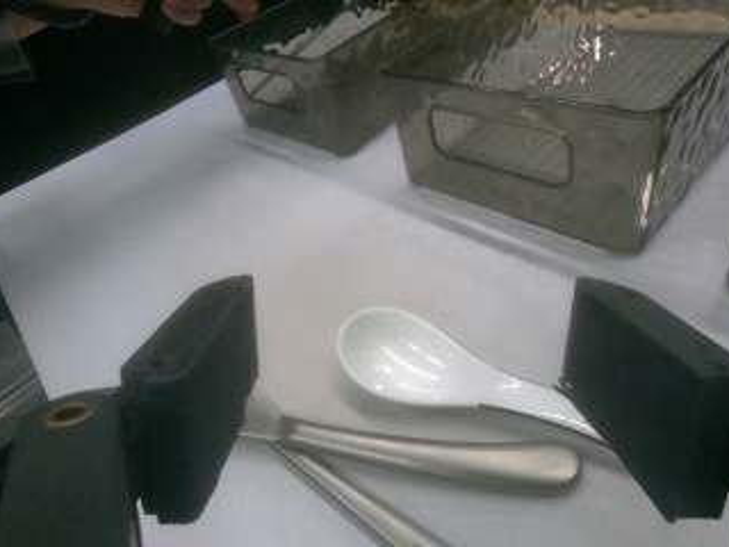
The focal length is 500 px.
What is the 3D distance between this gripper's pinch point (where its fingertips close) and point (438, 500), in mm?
102

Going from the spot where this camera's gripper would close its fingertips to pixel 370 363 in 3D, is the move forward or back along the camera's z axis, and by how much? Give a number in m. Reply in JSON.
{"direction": "forward", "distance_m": 0.099}

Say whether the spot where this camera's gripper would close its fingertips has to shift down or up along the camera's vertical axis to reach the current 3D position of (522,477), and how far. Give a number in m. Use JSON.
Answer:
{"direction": "down", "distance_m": 0.065}

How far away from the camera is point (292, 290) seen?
0.282m

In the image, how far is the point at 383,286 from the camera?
0.872 ft

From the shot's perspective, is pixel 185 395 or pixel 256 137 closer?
pixel 185 395

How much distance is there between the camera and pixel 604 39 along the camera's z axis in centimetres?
40.5

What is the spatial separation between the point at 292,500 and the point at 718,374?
165 mm

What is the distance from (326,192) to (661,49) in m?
0.279

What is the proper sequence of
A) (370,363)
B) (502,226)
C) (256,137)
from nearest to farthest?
(370,363)
(502,226)
(256,137)

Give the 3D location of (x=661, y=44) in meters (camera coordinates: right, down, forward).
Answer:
(0.230, -0.177, 0.379)

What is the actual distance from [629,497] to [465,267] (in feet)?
0.425

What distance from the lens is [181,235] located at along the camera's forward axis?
0.352 meters

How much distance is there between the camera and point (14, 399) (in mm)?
1246

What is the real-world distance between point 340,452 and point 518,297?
112mm

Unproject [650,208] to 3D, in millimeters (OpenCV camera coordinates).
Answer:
(129, -29, 221)

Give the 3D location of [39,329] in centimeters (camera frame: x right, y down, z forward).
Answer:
(-20.6, 3.5, 31.3)

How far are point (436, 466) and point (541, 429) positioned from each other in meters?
0.044

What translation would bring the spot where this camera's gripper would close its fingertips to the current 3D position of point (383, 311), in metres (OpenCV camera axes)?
(0.000, 0.011, 0.114)

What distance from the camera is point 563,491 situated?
0.171 metres

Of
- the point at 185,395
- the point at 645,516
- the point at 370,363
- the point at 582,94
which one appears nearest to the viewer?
the point at 185,395

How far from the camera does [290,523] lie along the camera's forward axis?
7.31 inches

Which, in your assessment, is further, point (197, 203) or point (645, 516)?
point (197, 203)

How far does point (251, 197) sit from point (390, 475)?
24.2cm

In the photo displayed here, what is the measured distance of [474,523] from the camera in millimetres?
171

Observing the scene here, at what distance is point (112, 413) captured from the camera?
6.4cm

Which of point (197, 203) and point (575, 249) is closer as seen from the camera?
point (575, 249)
